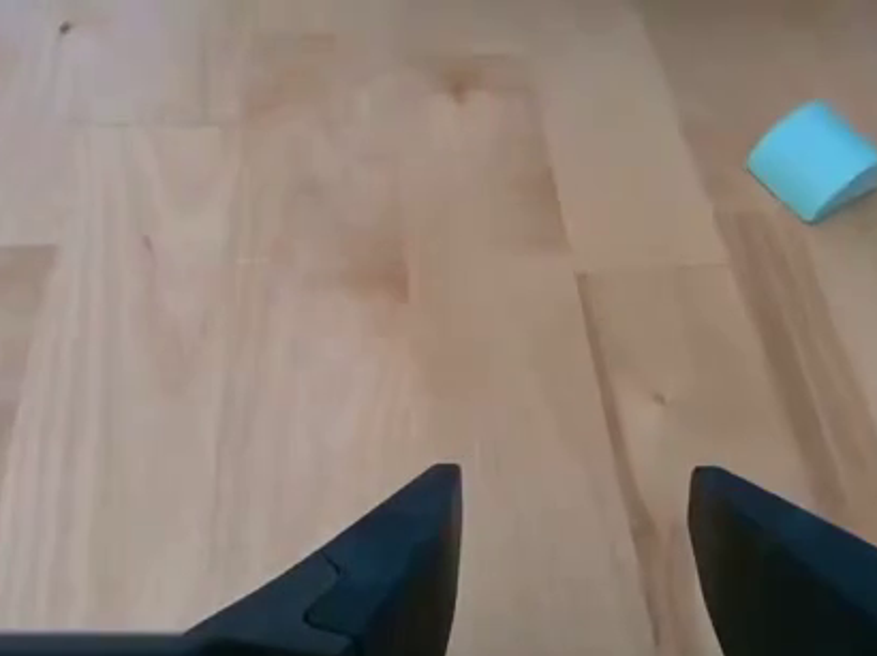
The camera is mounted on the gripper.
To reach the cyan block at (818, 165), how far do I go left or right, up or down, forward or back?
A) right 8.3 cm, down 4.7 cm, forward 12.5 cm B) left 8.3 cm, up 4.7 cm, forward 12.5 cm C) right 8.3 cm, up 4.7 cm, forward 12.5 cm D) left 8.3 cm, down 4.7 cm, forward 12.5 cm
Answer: C
